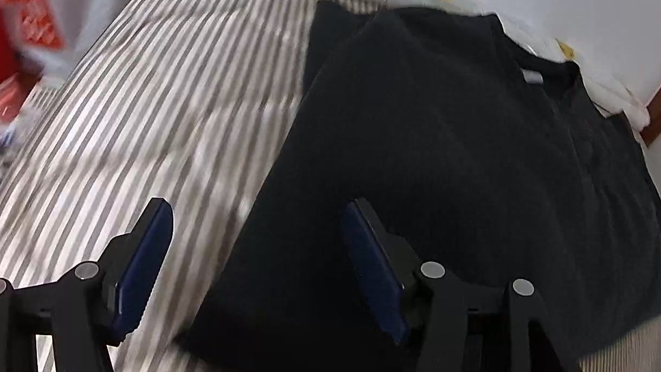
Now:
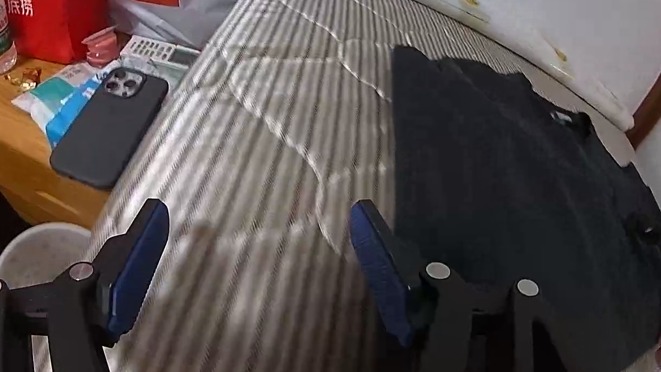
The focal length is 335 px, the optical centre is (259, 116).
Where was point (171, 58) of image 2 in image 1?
hidden
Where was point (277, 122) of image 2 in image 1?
hidden
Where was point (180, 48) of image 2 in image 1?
hidden
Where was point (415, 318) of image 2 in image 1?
on the gripper
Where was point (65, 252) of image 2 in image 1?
hidden
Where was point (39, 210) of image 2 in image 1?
out of view
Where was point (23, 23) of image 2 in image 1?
out of view
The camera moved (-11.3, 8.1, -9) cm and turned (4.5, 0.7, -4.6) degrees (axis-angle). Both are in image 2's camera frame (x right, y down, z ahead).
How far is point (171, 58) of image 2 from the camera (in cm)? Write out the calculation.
Match in image 1: hidden, so can't triangulate
Estimated depth ≈ 44.6 cm
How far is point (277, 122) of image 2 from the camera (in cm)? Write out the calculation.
Match in image 1: hidden, so can't triangulate
Estimated depth ≈ 20.6 cm
